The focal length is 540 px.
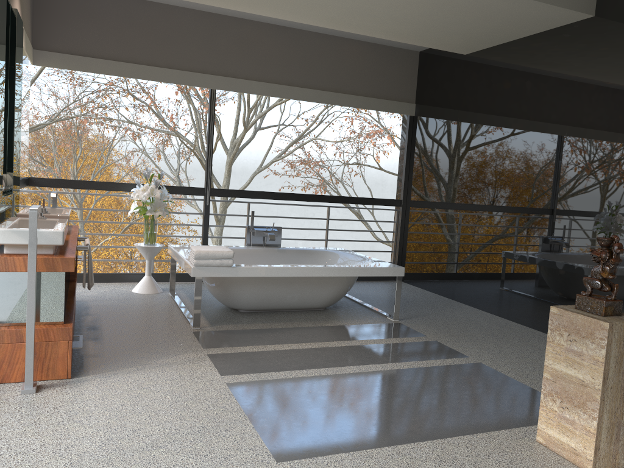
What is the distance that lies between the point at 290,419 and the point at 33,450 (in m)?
1.18

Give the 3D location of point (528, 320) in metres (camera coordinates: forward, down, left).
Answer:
(5.13, 0.88, -2.05)

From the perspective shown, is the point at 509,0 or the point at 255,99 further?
the point at 255,99

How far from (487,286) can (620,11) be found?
2770 mm

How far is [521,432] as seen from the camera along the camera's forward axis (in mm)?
2820

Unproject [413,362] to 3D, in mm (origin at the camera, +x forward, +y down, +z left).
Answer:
(3834, 953, -720)

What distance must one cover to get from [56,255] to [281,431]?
162 cm

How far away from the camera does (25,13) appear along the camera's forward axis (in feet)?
15.3

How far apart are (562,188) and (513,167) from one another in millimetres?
660

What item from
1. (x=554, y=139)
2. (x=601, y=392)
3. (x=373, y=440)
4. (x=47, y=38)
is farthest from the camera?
(x=47, y=38)

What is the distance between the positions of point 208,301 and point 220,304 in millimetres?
147

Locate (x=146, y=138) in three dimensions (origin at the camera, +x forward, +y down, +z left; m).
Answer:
(7.44, -1.25, 2.28)

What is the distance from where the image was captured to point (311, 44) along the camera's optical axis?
6396 mm

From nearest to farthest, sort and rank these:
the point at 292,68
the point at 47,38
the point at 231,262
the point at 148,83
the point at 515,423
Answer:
the point at 515,423 < the point at 231,262 < the point at 47,38 < the point at 292,68 < the point at 148,83

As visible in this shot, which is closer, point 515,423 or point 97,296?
point 515,423

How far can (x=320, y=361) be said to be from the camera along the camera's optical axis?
373 centimetres

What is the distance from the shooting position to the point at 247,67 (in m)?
6.13

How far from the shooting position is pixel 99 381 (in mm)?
3110

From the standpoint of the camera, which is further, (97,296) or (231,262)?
(97,296)

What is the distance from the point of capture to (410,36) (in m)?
5.53

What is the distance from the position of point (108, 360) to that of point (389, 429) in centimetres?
185

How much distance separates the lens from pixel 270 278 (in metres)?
4.72

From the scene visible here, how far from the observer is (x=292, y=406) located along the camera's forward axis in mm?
2948
